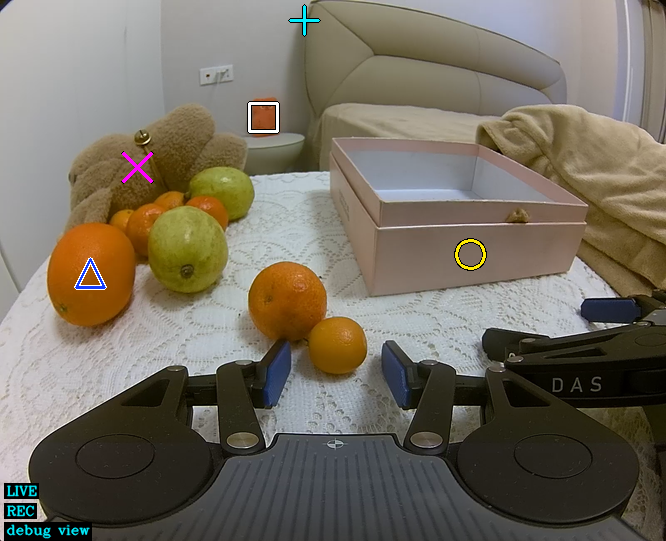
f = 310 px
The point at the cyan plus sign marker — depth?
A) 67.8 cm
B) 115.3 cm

B

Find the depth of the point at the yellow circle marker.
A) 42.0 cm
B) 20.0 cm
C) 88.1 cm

B

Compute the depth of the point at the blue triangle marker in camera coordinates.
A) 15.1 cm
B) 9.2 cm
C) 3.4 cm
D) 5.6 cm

A

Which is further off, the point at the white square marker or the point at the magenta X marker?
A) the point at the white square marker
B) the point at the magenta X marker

A

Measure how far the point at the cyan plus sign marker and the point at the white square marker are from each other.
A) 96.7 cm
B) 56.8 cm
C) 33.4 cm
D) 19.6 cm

B

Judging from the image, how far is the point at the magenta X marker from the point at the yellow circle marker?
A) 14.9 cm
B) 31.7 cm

B

